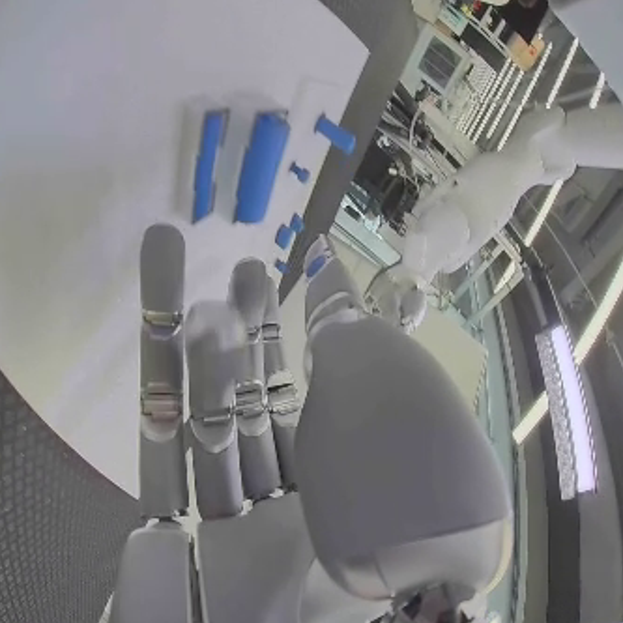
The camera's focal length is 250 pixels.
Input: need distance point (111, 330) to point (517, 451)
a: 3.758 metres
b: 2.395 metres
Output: b: 2.395 metres
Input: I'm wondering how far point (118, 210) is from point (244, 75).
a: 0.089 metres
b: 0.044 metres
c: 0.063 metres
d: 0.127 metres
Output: a: 0.089 metres
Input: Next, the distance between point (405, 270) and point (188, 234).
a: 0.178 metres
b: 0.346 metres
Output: b: 0.346 metres
